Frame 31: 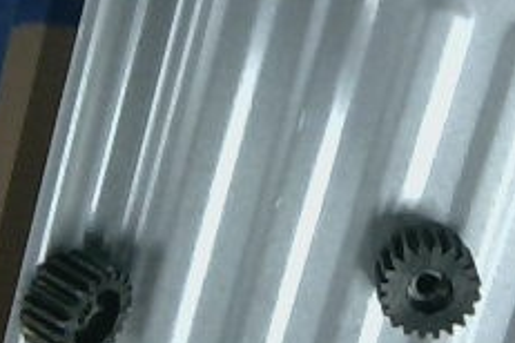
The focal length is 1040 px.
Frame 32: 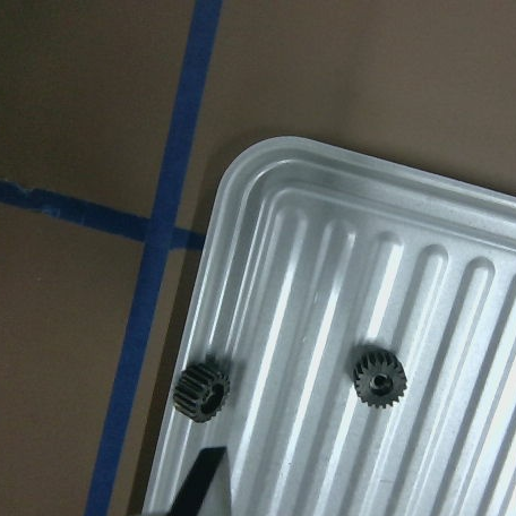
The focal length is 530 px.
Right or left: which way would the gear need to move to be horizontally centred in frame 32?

left

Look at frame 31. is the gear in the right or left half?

right

